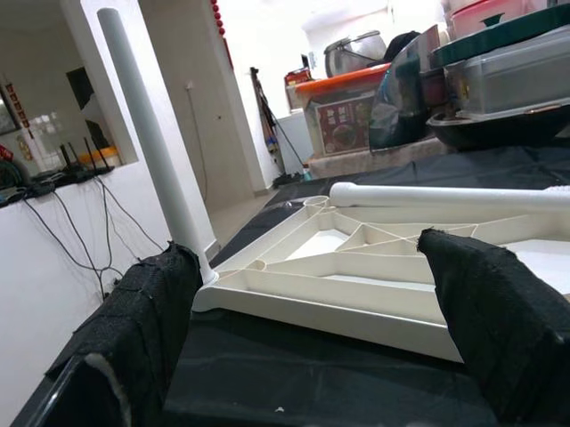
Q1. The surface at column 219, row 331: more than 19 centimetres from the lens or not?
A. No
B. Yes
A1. B.

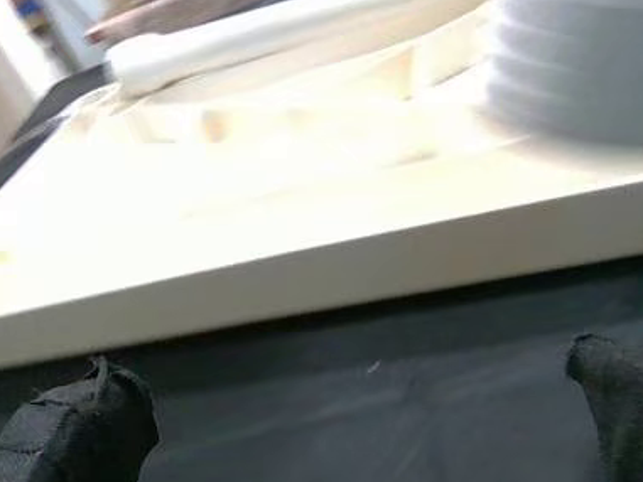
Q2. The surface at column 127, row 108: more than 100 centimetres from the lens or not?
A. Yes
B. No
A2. B.

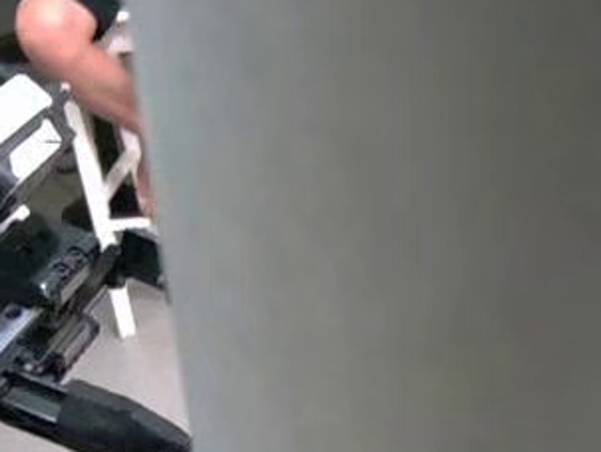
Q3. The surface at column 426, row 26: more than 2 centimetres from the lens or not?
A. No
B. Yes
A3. B.

